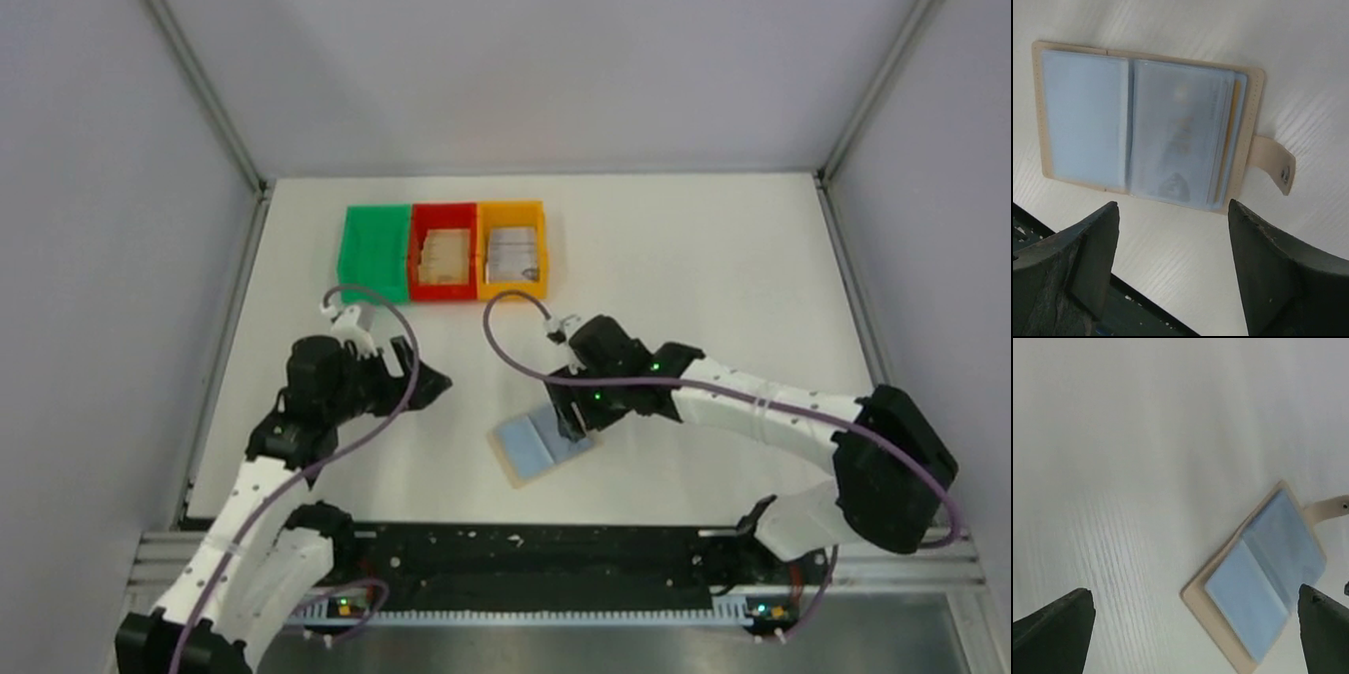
From the tips of the fingers, how far forward along the approach axis is the holder at column 1259, row 581? Answer: Still 112 mm.
gripper to the holder at column 1259, row 581: go left or go right? Answer: Right, judging by the image.
